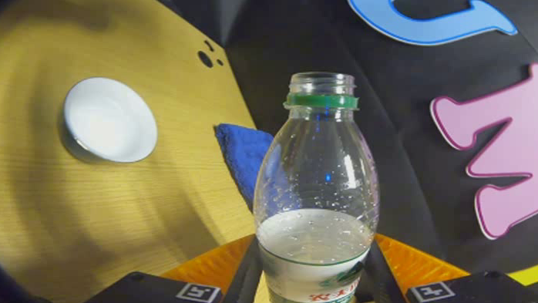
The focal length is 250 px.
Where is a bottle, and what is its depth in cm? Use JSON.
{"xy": [317, 199], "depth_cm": 10.5}
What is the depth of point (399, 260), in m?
0.11
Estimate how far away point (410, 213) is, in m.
0.53
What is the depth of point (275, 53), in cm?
62.4
